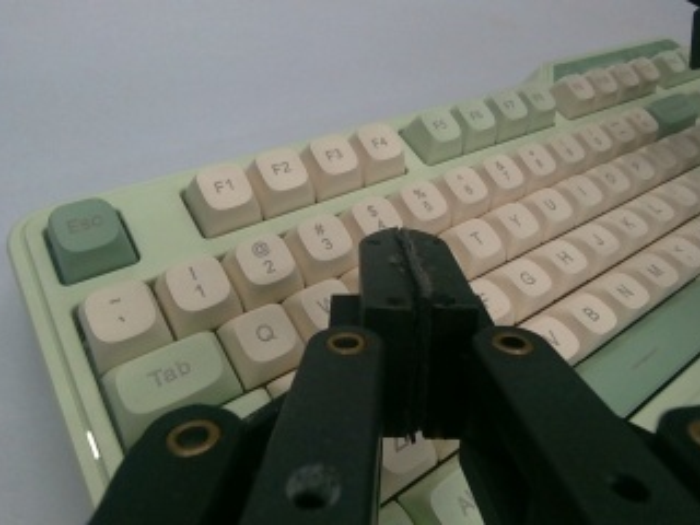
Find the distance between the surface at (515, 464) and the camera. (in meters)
The camera is 0.064 meters from the surface at (515, 464).
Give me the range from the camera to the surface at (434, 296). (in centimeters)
Close to 8.0 centimeters.
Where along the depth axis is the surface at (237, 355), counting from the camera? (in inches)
It's 4.5 inches away.
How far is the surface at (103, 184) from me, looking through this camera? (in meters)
Somewhere near 0.182 meters.
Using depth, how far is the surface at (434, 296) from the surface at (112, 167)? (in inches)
Estimated: 6.2 inches.
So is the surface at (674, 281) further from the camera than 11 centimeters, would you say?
Yes.
